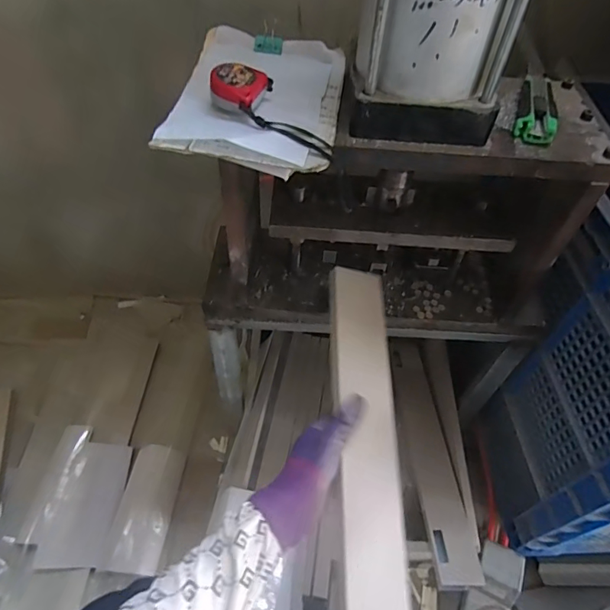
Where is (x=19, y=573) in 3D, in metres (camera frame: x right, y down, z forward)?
(-0.500, 0.470, 0.804)

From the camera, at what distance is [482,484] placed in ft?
3.003

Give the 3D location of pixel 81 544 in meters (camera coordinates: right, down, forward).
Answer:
(-0.416, 0.446, 0.855)

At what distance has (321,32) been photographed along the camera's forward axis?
0.754 m

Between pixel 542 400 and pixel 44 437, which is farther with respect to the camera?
pixel 44 437

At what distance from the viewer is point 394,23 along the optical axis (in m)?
0.398

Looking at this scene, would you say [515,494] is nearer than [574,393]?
No

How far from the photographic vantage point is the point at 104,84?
0.836 m

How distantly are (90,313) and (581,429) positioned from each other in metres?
1.111

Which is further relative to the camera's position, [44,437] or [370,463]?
[44,437]

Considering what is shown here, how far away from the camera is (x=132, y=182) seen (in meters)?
1.036

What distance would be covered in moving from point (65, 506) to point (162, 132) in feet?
2.576

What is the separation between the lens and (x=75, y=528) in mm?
867

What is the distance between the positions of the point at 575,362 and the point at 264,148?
1.820 feet

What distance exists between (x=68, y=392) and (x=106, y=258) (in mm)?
387

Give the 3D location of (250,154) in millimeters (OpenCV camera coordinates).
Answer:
(-49, -134, 410)

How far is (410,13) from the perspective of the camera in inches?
14.99

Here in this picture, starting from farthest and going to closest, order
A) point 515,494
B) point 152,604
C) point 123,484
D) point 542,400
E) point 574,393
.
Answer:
1. point 123,484
2. point 515,494
3. point 542,400
4. point 574,393
5. point 152,604

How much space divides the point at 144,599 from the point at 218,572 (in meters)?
0.058

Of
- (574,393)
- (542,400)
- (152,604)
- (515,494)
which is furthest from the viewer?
(515,494)

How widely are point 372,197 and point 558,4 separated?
0.429 m

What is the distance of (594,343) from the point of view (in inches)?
25.05

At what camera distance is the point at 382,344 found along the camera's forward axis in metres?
0.568
